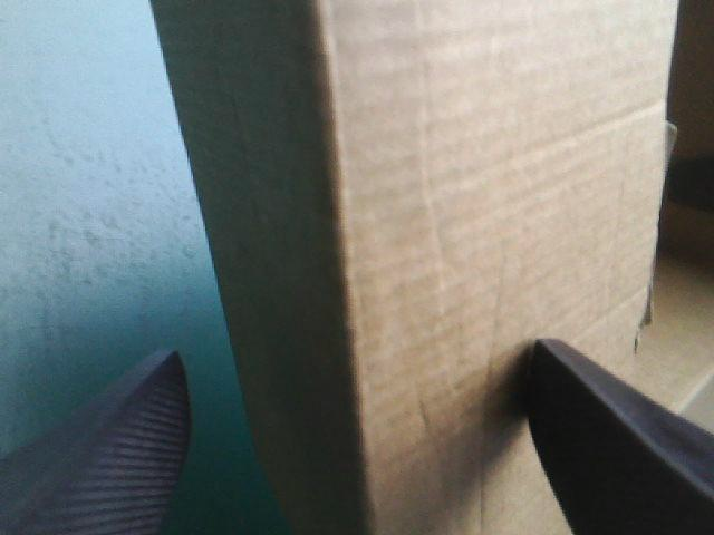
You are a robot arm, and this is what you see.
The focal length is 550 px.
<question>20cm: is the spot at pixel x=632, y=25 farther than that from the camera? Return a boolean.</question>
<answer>False</answer>
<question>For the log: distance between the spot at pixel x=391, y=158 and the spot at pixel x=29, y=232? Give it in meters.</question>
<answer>I get 0.289m.</answer>
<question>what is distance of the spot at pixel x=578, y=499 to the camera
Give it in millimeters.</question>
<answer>98mm or so.</answer>
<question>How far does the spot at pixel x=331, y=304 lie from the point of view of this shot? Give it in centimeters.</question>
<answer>Roughly 8.5cm.</answer>
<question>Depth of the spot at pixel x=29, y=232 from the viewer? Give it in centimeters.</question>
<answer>That's 30.5cm.</answer>
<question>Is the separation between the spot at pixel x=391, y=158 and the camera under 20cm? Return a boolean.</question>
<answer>True</answer>
